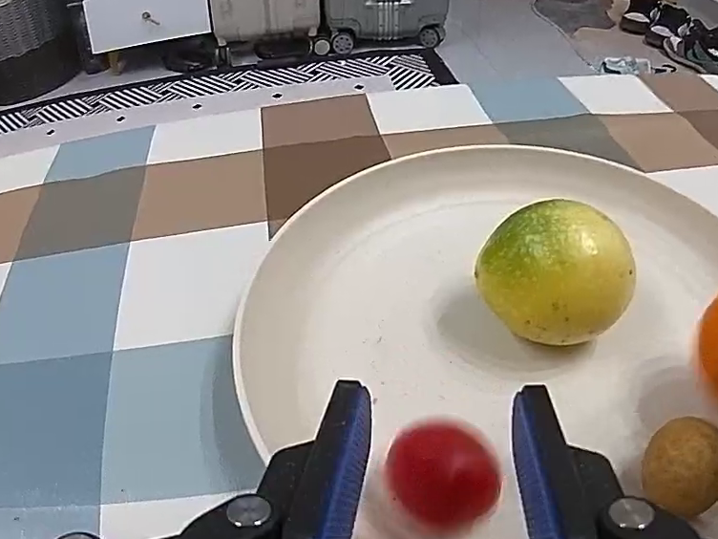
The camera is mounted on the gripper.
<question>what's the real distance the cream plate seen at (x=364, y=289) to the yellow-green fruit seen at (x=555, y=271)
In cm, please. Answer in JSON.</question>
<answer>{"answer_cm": 7.7}</answer>
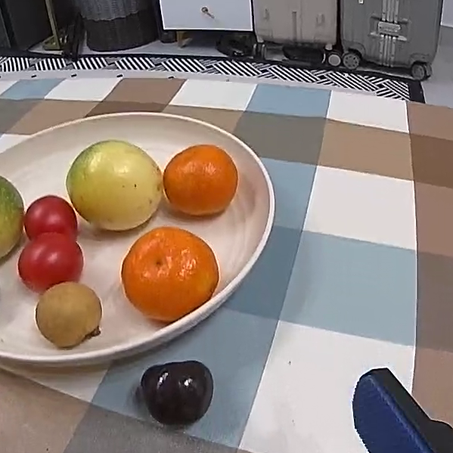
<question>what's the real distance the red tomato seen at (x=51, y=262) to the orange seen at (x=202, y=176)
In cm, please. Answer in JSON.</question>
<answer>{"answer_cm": 8.8}</answer>
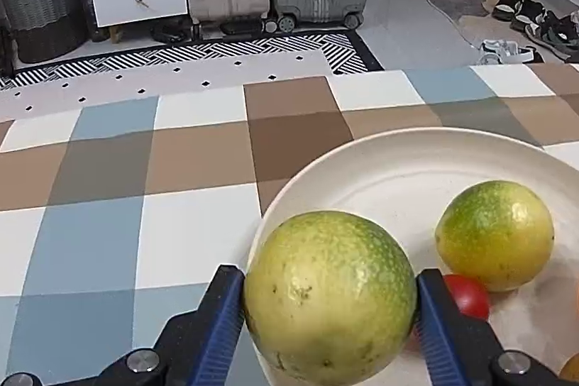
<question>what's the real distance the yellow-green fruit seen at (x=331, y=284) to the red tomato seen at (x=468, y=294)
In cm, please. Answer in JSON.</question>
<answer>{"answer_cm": 8.0}</answer>
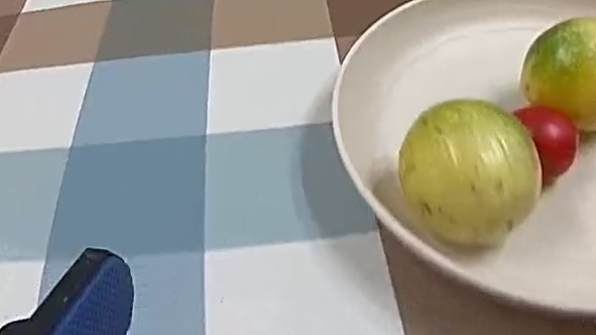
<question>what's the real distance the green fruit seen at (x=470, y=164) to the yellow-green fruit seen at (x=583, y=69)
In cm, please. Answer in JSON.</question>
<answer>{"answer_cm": 7.5}</answer>
